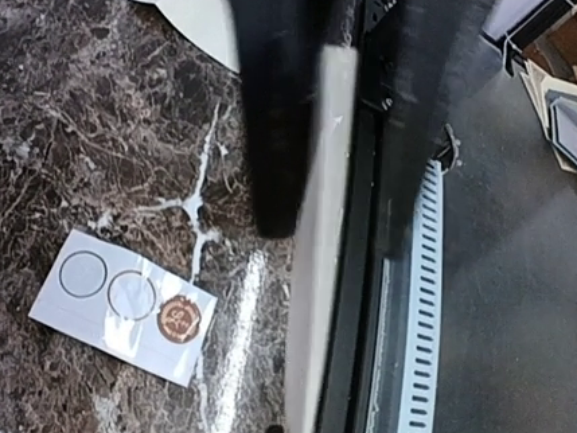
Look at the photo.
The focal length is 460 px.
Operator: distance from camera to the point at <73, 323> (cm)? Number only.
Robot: 25.8
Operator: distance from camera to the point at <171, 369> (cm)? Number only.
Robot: 28.0
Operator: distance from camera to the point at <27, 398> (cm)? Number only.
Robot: 23.4
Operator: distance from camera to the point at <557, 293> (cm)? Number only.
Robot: 50.1
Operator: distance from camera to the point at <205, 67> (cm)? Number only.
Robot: 39.2
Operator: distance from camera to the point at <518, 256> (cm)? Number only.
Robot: 48.8
